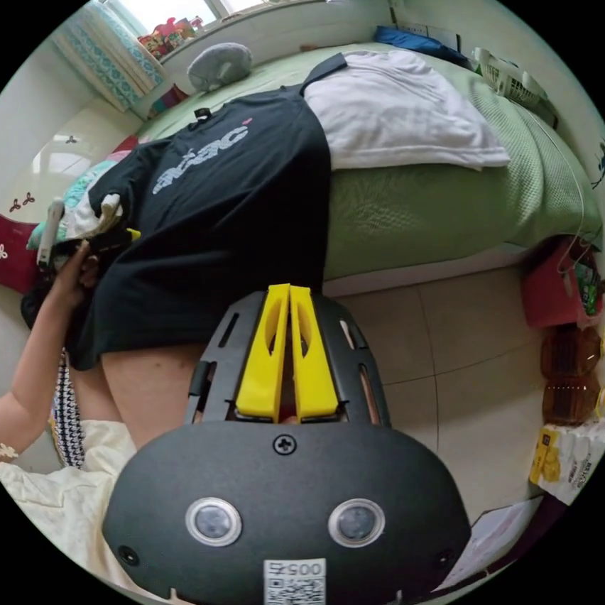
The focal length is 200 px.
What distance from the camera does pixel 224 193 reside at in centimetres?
30.3

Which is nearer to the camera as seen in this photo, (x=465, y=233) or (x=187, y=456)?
(x=187, y=456)

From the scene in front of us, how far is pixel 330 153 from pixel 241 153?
226 millimetres

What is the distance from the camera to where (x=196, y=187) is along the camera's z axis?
13.53 inches

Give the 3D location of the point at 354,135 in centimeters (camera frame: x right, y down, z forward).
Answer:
(7.4, -22.3, 20.7)

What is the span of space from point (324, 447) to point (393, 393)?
71.8 cm

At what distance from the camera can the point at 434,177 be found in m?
0.21

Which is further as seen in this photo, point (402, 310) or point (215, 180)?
point (402, 310)

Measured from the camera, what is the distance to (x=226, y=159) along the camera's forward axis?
1.130ft

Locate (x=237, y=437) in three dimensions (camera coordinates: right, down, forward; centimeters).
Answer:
(-1.8, 3.7, 4.6)

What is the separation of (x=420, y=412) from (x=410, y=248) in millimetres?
618

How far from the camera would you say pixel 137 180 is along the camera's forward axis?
1.291 feet

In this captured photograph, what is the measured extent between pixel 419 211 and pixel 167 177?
24.38 inches

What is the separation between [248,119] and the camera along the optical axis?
14.67 inches

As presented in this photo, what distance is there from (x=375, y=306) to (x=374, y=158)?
0.57 m

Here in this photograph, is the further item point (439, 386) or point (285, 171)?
point (439, 386)

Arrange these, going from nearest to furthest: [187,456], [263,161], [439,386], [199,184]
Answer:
1. [187,456]
2. [263,161]
3. [199,184]
4. [439,386]

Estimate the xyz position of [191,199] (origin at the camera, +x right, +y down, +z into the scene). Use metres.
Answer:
(-0.224, -0.207, 0.332)

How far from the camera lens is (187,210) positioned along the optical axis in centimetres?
32.4

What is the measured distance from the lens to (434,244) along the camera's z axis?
257mm

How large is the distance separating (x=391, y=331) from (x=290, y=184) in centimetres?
61.8

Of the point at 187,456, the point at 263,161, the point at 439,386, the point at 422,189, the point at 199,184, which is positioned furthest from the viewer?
the point at 439,386

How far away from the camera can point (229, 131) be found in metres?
0.39
